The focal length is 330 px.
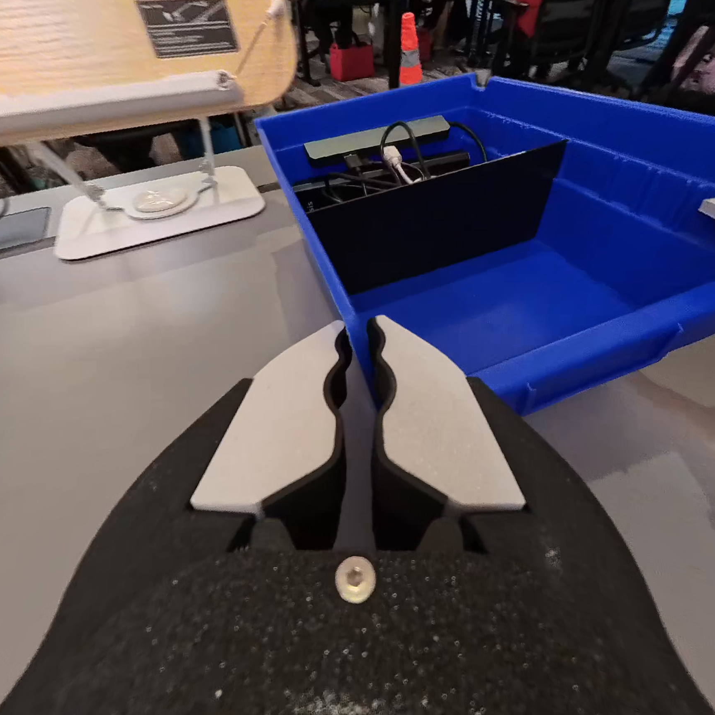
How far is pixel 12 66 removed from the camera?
0.801 feet

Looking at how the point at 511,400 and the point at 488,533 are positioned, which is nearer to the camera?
the point at 488,533

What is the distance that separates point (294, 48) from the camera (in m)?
0.302

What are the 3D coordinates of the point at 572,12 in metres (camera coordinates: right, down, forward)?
(1.339, -2.150, 1.983)

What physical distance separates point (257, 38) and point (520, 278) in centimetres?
31.4

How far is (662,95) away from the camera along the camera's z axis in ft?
4.537

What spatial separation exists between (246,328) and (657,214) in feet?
0.940

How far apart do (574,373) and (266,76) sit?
358 millimetres

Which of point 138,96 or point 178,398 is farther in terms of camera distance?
point 138,96

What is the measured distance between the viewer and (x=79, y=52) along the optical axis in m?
0.254

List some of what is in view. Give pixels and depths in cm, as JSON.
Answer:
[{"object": "grey table", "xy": [92, 380], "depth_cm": 24.5}, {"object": "blue bin", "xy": [523, 319], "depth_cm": 22.2}, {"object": "black divider", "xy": [437, 224], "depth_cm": 23.5}, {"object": "tilted wooden board", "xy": [92, 35], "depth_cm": 25.4}, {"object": "white stand", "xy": [157, 207], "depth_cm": 39.1}, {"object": "grey USB hub", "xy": [376, 138], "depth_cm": 29.7}]

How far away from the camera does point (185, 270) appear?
329 mm

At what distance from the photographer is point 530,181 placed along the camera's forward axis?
23.5 cm

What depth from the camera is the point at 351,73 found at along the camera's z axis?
11.663 feet

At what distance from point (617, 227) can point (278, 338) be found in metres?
0.249

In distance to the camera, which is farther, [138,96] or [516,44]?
[516,44]

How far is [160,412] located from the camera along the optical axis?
8.90 inches

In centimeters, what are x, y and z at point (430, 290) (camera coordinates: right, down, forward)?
(5.5, -5.2, 25.1)
